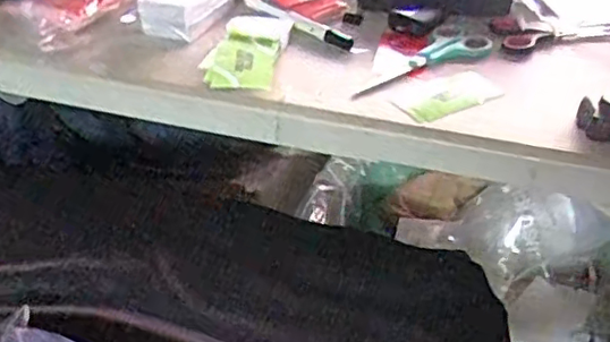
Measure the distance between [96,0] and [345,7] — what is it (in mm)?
245

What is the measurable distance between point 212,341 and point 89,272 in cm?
11.1

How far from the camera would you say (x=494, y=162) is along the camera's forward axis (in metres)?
0.530

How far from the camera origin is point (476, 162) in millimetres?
535

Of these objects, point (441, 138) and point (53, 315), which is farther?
point (441, 138)

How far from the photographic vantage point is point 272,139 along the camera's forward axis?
1.928 ft

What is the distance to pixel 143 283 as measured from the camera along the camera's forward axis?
0.503 metres

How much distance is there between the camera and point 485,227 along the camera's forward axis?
2.600 ft

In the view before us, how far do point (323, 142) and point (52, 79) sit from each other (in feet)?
0.827

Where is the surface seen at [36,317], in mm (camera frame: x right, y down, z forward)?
(-176, 97, 480)

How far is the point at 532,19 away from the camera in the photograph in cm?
67.6

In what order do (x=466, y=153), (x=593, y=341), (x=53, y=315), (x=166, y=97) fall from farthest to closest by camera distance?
(x=593, y=341) → (x=166, y=97) → (x=466, y=153) → (x=53, y=315)

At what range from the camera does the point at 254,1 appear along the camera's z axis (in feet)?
2.363

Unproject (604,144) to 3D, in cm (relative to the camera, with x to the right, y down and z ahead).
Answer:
(24.2, -2.1, 52.3)

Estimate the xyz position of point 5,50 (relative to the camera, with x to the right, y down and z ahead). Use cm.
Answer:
(-26.5, -10.9, 63.9)

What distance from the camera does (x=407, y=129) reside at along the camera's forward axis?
0.548 m

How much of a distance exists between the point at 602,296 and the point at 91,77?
0.595 m

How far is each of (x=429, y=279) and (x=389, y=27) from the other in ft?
0.921

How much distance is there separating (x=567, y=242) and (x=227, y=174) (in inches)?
18.48

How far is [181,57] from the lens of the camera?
2.126ft

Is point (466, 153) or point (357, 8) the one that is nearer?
point (466, 153)

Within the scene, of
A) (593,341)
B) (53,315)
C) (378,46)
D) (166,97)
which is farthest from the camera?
(593,341)

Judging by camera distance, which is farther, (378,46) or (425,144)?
(378,46)
